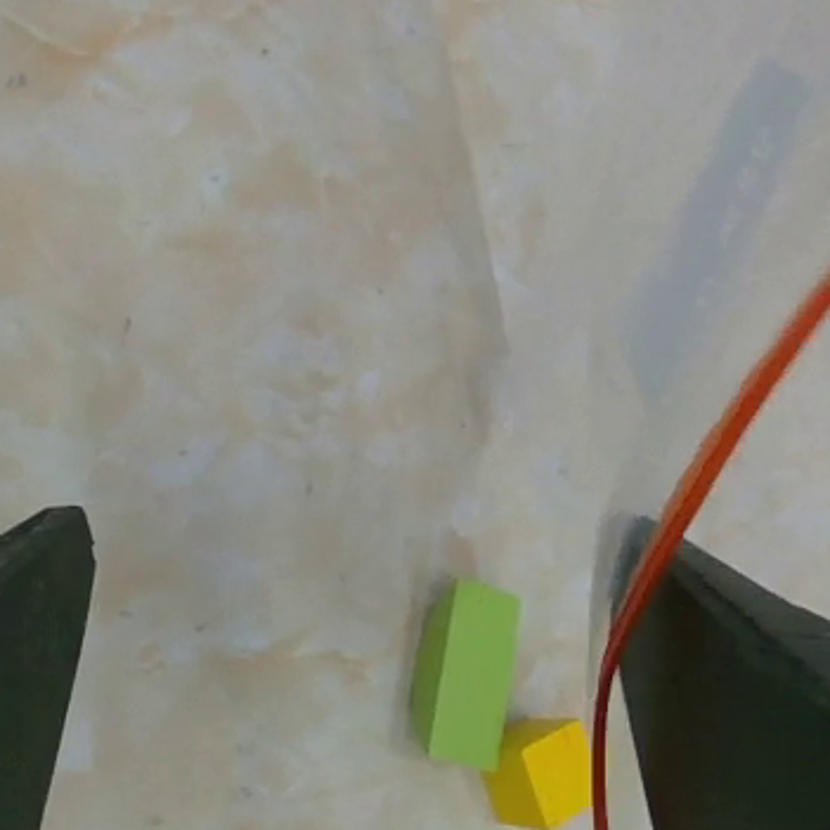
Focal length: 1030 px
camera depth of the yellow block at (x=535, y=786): 30 cm.
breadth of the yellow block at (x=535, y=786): 3 cm.
